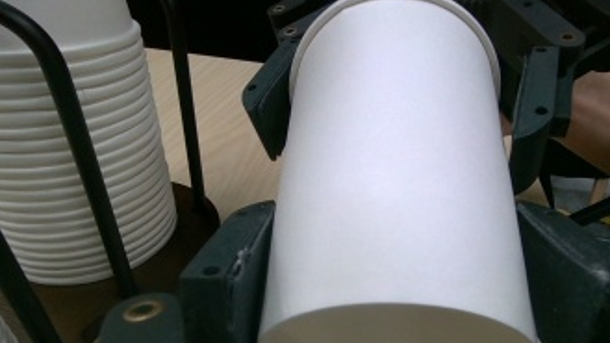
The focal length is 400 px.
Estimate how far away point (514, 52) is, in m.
0.14
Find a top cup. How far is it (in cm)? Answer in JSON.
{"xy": [80, 10], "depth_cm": 13.3}
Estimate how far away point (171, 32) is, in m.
0.17
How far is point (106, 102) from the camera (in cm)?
14.8
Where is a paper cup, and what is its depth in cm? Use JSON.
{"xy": [399, 323], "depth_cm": 6.4}
